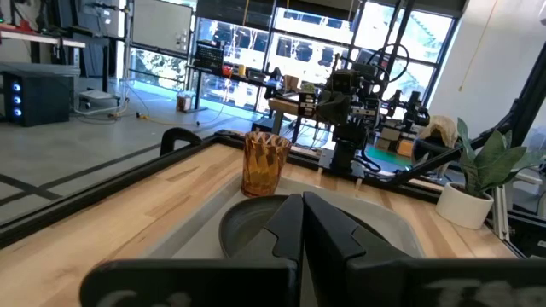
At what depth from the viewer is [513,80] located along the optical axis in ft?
11.245

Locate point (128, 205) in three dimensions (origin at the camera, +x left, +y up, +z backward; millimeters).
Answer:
(223, -75, -416)

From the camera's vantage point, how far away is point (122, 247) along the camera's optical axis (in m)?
0.334

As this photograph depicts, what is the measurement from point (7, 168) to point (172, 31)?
9.406ft

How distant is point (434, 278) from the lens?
35mm

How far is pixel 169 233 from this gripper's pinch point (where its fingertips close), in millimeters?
288

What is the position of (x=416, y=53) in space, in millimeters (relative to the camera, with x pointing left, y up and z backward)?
(-1979, 1450, -3847)

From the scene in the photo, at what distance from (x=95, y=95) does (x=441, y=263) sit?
4.289 meters

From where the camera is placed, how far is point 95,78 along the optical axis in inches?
150.69

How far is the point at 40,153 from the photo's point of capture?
7.593 ft

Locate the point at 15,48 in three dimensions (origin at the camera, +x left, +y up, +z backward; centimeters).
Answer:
(280.4, 117.0, -295.8)

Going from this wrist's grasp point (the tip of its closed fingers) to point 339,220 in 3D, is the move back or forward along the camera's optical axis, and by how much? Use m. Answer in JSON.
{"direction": "back", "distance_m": 0.031}

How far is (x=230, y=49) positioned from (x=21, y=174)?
307.2 centimetres

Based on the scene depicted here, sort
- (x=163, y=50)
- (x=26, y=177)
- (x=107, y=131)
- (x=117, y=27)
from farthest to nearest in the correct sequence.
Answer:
(x=163, y=50) > (x=117, y=27) > (x=107, y=131) > (x=26, y=177)

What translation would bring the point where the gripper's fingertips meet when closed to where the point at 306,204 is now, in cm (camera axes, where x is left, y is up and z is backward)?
(0.0, 0.3, 1.7)

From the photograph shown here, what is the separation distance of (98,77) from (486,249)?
4.590m

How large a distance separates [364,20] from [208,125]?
2622 mm

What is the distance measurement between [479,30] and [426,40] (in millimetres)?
600

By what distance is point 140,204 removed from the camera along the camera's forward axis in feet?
1.402

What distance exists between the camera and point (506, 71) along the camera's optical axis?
11.276ft

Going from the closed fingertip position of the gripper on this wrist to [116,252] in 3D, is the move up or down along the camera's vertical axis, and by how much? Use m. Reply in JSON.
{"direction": "down", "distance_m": 0.095}

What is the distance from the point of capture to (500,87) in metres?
3.485

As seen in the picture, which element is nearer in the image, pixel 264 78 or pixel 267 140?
pixel 267 140

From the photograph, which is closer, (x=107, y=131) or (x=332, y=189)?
(x=332, y=189)

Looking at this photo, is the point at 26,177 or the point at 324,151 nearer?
the point at 324,151

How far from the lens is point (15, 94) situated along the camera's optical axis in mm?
2668

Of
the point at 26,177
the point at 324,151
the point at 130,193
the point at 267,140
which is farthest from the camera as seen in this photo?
the point at 26,177
